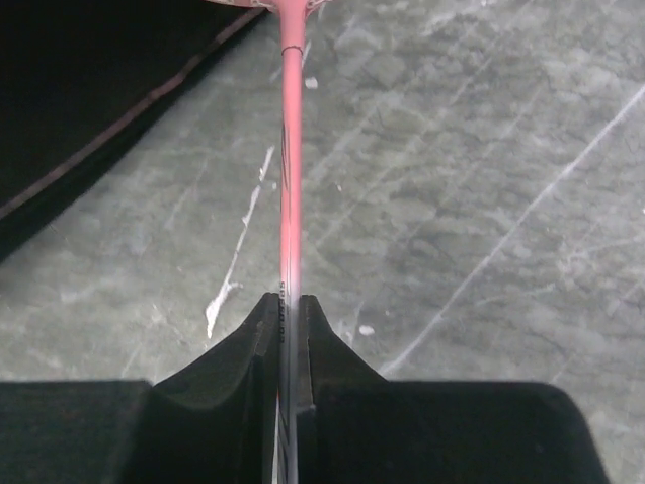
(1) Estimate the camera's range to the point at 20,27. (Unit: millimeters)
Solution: Around 221 mm.
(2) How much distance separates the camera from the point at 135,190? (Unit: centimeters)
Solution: It's roughly 24.6 cm from the lens.
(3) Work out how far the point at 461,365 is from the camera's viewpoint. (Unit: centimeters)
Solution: Its depth is about 25.5 cm.
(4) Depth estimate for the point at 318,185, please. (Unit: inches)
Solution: That's 9.8 in.
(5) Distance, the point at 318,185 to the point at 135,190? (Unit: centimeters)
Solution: Roughly 10.4 cm in a straight line.
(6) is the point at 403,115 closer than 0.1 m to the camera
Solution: No
